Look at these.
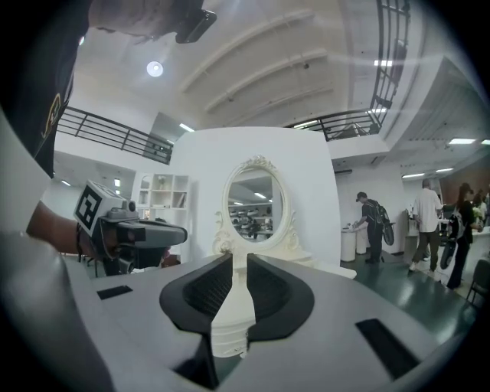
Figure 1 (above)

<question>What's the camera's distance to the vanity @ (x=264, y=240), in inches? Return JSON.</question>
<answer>{"value_in": 32.8}</answer>
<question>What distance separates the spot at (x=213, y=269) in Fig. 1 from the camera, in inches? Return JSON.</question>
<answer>{"value_in": 2.9}</answer>
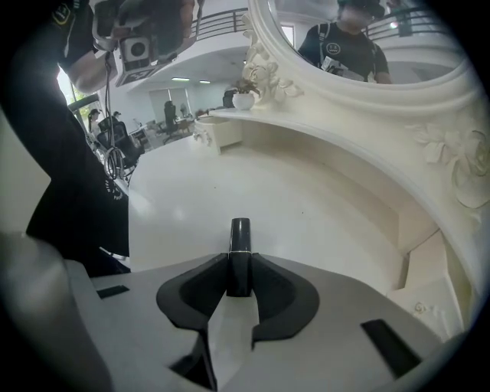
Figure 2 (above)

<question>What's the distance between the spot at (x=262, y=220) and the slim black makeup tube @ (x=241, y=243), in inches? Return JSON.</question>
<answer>{"value_in": 1.9}</answer>
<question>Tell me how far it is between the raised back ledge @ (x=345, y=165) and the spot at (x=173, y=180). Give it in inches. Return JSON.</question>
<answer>{"value_in": 14.3}</answer>
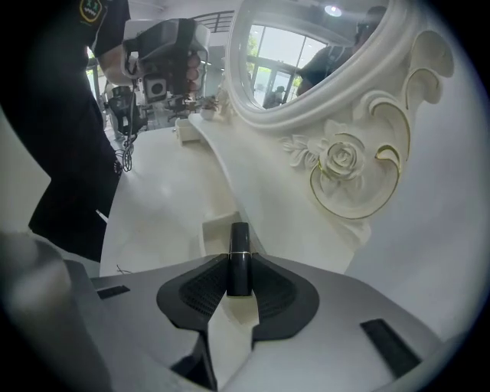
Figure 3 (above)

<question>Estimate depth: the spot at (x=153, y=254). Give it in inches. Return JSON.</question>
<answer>{"value_in": 6.8}</answer>
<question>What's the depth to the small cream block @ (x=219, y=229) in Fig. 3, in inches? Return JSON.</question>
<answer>{"value_in": 7.1}</answer>
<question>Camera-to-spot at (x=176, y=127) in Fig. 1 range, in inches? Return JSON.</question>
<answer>{"value_in": 148.8}</answer>
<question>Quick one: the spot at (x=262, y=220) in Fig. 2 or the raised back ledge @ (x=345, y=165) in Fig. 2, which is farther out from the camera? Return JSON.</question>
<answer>{"value": "raised back ledge @ (x=345, y=165) in Fig. 2"}</answer>
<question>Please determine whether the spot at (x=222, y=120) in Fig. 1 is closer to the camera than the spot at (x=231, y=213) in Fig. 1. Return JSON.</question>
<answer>{"value": false}</answer>
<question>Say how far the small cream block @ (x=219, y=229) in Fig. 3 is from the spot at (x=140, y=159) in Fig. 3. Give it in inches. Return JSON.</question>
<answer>{"value_in": 16.4}</answer>
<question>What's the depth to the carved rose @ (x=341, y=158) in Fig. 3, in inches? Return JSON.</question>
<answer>{"value_in": 5.1}</answer>
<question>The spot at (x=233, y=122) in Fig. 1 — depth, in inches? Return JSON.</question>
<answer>{"value_in": 188.3}</answer>
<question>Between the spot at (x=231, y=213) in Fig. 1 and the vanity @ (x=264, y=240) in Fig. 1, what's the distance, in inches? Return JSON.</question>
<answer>{"value_in": 12.7}</answer>
